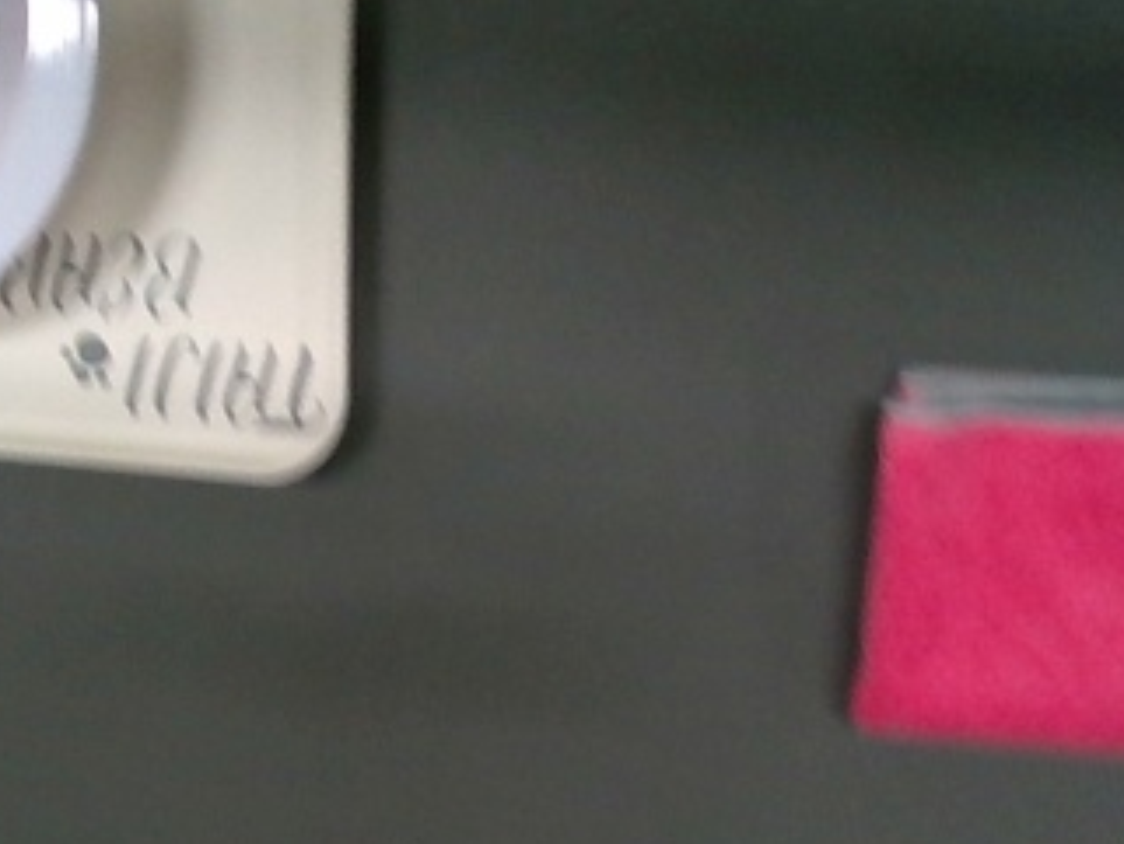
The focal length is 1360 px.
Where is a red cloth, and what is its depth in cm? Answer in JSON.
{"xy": [1055, 569], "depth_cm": 43.7}
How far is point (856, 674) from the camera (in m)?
0.476
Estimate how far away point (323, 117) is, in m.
0.478
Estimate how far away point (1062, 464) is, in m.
0.431
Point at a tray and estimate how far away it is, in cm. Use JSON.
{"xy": [169, 334], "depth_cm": 50.8}
